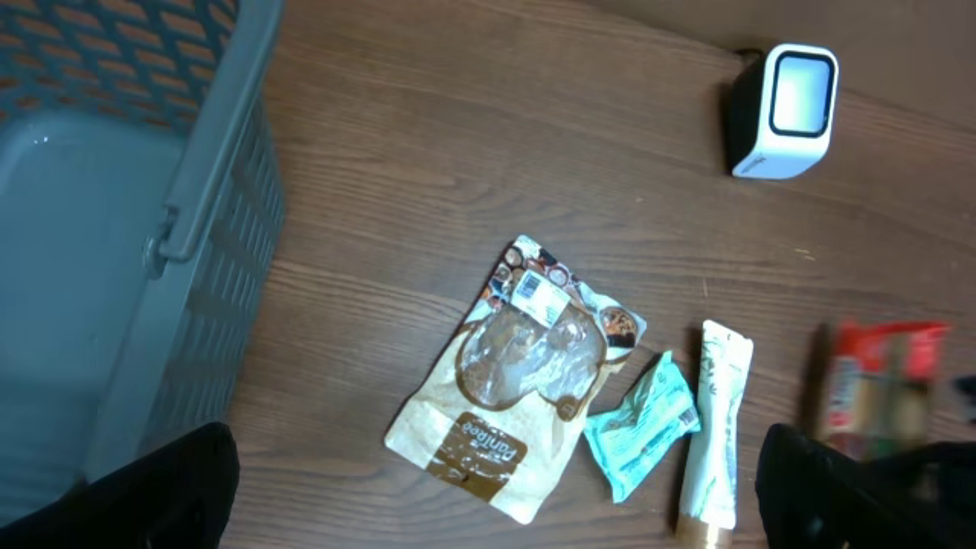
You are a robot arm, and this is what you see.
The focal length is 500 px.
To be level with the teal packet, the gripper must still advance 27.8 cm.
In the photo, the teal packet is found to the right of the gripper.
